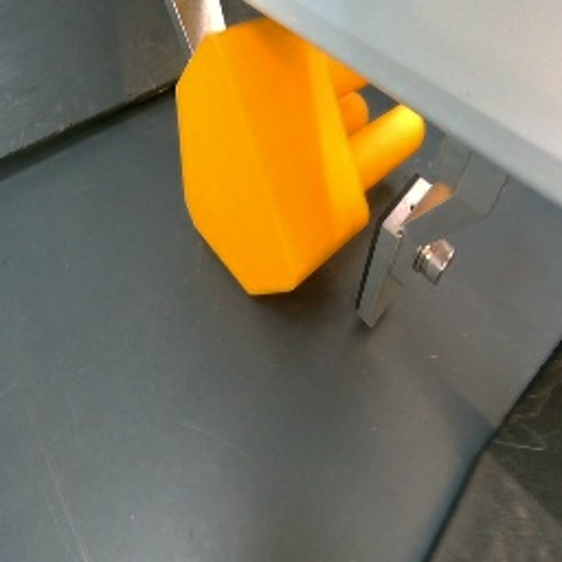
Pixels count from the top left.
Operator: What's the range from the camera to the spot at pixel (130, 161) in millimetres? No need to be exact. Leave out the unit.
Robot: 176
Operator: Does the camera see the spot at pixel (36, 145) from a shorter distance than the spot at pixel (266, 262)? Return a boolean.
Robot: false
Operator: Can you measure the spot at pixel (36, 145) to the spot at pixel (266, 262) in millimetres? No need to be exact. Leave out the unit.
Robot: 137
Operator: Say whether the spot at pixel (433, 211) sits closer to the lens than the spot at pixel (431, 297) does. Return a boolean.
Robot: true
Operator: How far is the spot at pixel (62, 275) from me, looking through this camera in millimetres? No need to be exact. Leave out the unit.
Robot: 139
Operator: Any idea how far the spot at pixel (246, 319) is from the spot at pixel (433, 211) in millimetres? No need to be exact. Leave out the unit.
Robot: 71
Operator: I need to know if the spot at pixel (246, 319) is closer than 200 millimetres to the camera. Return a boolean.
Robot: true
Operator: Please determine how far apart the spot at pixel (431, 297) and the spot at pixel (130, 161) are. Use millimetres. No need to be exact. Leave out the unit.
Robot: 153
